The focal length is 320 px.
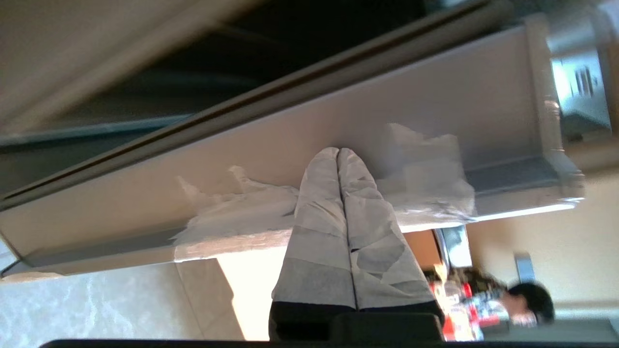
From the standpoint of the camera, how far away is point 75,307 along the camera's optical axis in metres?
0.950

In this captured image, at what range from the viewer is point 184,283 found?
50.87 inches

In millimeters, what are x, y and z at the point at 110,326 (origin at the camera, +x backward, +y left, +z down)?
(-1018, 656, 486)

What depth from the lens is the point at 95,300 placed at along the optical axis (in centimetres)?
99.9

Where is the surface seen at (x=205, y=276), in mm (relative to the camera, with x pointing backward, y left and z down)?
(-1380, 468, 435)

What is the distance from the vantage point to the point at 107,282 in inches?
41.02

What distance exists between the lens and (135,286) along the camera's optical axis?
1.116 m

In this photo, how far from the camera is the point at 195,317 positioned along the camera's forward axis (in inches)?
51.12

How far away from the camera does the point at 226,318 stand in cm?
143.8

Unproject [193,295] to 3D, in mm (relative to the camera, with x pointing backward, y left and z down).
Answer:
(-1316, 496, 497)

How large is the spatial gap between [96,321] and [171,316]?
278 millimetres

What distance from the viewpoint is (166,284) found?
1.219m

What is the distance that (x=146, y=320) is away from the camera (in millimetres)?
1119
